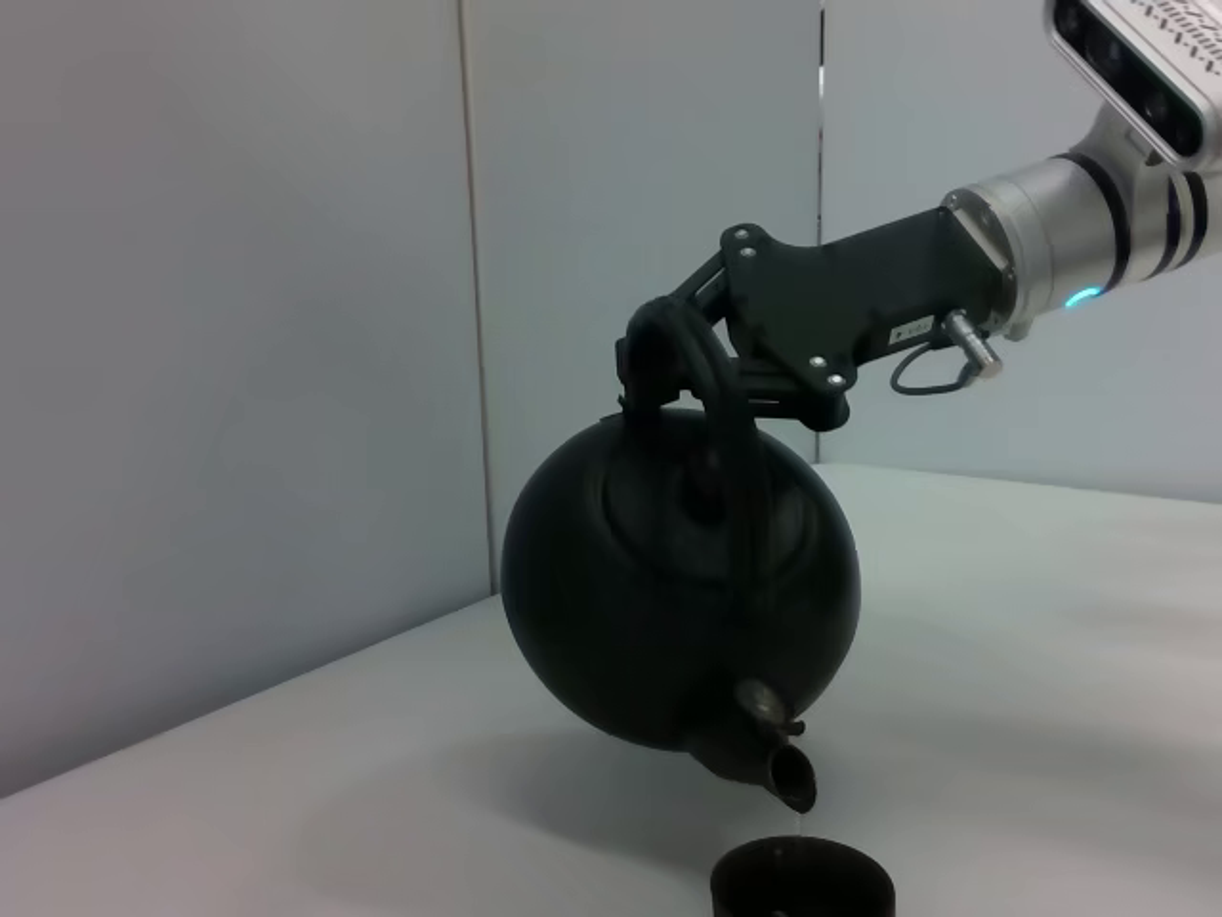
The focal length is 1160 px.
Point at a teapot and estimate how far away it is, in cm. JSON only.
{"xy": [669, 602], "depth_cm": 35.6}
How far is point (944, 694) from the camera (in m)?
0.514
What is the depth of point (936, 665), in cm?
54.6
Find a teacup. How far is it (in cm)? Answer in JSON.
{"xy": [802, 889], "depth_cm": 34.7}
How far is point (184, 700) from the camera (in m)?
0.530
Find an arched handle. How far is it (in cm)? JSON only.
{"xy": [716, 409], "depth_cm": 35.0}
